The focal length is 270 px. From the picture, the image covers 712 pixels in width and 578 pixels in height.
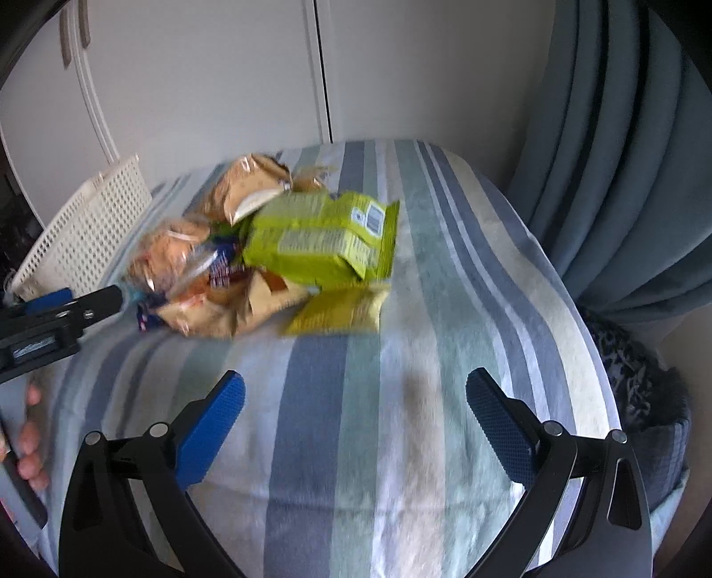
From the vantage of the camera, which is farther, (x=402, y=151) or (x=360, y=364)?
(x=402, y=151)

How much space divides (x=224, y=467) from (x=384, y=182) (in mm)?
330

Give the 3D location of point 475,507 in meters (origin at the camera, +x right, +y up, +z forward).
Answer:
(0.053, -0.094, 0.084)

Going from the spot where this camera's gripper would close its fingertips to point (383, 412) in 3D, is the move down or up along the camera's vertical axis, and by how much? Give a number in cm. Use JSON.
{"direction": "down", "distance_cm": 2.0}

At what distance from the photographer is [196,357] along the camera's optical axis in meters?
0.15

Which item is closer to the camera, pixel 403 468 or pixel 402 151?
pixel 403 468

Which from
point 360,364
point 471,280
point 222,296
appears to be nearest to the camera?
point 360,364

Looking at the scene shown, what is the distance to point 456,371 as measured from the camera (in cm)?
13.0

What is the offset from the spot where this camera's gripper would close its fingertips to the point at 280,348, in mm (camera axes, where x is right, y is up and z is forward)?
(-44, 5, 22)

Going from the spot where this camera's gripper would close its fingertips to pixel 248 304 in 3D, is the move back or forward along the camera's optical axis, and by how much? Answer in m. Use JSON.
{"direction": "forward", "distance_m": 0.025}

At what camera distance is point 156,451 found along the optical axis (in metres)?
0.05

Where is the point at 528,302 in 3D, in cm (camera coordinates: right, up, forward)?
(12.2, -0.6, 16.5)

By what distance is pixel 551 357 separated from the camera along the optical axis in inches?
4.95

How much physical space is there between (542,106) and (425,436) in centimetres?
45.8

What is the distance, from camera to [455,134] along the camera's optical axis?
400mm

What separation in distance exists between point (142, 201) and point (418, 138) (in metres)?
0.48

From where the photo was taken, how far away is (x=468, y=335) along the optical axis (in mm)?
144

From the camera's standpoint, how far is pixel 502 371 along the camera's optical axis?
126 mm

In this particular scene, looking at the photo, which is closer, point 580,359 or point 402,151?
point 580,359

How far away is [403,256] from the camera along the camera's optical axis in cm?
23.7

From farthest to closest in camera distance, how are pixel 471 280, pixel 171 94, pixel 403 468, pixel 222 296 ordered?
1. pixel 171 94
2. pixel 471 280
3. pixel 222 296
4. pixel 403 468

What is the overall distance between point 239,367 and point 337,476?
0.08 meters

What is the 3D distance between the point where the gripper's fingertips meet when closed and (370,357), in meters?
0.01

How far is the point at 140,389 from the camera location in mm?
132

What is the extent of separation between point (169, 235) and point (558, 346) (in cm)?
29.9

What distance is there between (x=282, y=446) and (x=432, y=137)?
48.2 cm

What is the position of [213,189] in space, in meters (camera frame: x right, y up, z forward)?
(-0.121, 0.089, 0.200)
